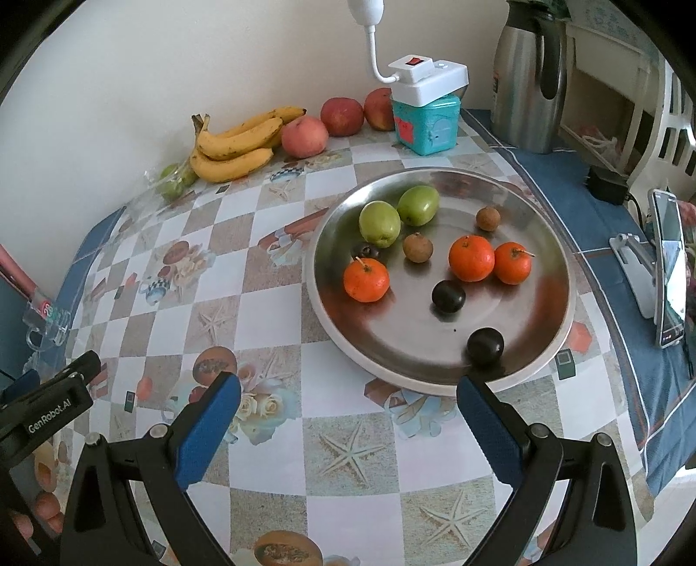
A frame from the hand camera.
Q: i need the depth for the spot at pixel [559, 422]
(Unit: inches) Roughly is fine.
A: 5 in
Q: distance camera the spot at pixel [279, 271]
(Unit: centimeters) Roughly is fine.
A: 26 cm
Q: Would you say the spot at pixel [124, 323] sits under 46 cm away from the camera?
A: yes
